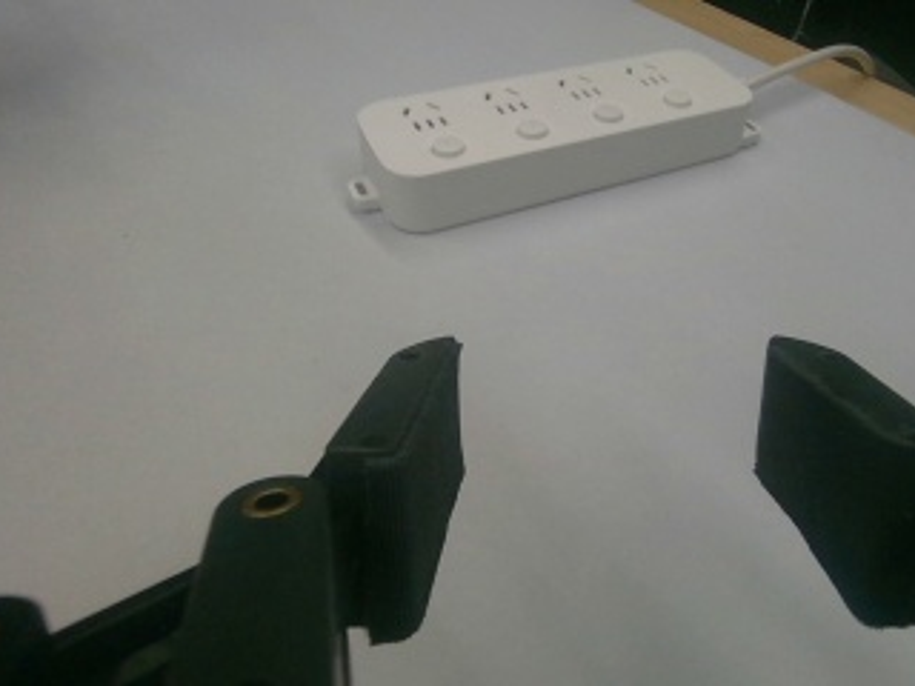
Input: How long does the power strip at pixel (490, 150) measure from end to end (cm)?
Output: 20
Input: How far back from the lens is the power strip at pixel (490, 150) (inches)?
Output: 11
